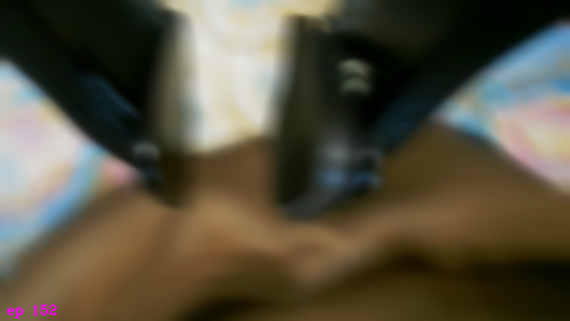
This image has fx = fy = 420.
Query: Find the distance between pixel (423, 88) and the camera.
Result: 7.5 cm
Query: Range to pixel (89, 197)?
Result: 12.5 cm
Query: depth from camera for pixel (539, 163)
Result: 13.3 cm
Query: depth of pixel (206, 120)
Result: 12.1 cm
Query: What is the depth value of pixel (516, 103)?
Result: 13.0 cm
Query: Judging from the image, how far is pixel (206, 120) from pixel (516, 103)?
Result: 9.1 cm
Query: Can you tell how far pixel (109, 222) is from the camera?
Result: 12.5 cm
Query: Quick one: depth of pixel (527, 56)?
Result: 12.6 cm
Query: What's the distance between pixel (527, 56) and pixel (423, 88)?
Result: 7.0 cm
